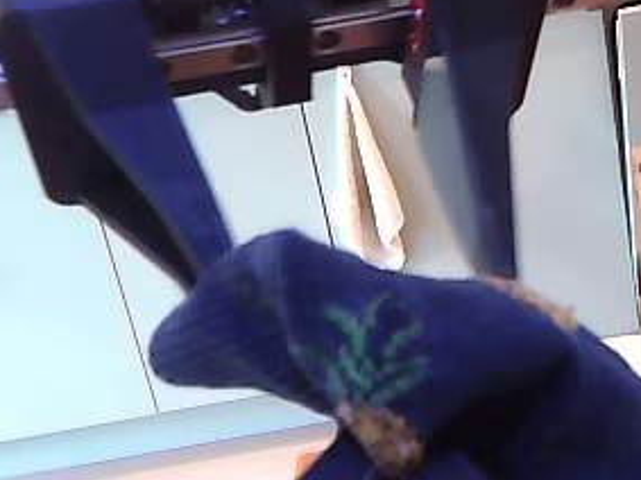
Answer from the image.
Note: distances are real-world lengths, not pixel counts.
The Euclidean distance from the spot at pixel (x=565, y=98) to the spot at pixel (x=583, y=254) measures 35 cm.
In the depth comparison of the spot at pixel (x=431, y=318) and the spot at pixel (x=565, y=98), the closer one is the spot at pixel (x=431, y=318).
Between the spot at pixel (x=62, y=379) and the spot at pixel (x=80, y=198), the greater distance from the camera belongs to the spot at pixel (x=62, y=379).
